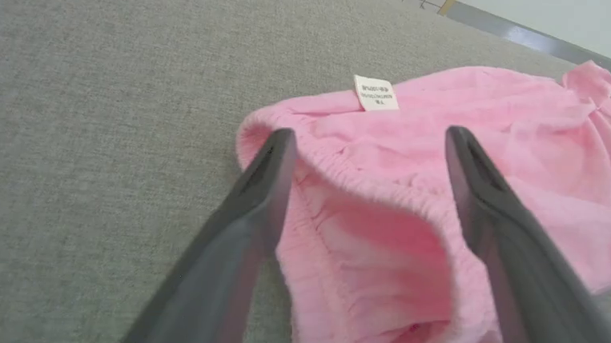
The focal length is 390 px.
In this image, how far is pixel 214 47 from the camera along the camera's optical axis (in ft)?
0.725

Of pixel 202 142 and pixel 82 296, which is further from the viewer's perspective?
pixel 202 142

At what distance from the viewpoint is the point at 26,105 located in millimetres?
171

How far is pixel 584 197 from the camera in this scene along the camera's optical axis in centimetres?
22.3

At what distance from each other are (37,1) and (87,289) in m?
0.151

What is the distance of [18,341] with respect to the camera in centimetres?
13.4

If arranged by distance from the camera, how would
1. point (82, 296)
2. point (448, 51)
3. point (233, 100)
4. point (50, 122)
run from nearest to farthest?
point (82, 296)
point (50, 122)
point (233, 100)
point (448, 51)

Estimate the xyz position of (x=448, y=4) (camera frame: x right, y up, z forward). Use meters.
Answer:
(0.337, 0.396, 0.852)

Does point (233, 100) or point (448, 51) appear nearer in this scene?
point (233, 100)

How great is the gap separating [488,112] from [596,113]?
5.00 inches

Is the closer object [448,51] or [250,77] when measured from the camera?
[250,77]

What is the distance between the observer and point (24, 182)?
0.156 meters

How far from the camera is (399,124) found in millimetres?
188

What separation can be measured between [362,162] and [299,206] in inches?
1.25

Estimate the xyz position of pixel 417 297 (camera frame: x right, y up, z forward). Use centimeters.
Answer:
(3.9, -4.3, 13.9)

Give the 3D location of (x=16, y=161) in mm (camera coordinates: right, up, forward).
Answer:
(-108, 4, 159)

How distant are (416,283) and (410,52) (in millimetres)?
201

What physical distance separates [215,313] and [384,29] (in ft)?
0.902

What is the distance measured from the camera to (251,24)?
24.3 centimetres

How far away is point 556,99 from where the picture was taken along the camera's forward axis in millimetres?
267

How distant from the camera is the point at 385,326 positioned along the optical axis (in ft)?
0.468

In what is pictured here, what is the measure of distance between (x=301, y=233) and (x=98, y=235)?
7.3 centimetres

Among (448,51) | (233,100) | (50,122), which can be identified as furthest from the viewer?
(448,51)
